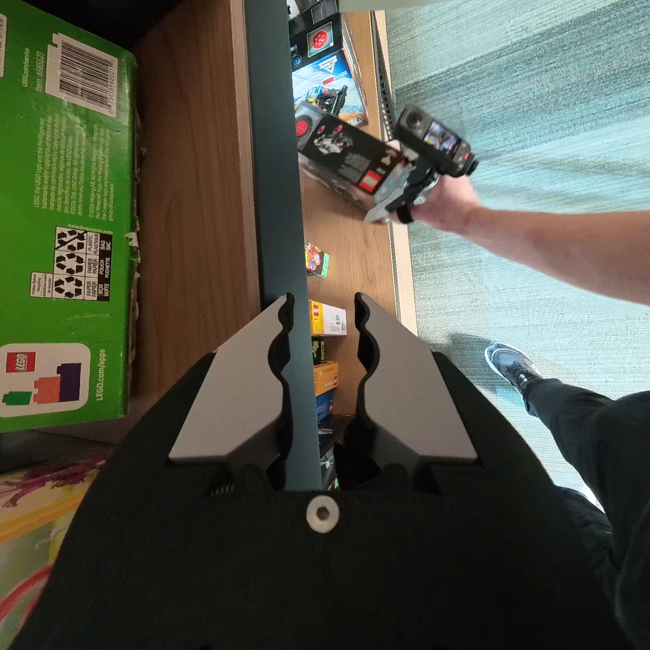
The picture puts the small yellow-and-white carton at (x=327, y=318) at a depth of 53.9 cm.
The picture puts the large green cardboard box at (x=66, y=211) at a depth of 12.7 cm.
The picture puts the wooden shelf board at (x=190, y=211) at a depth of 14.7 cm.
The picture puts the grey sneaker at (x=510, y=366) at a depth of 102.3 cm.
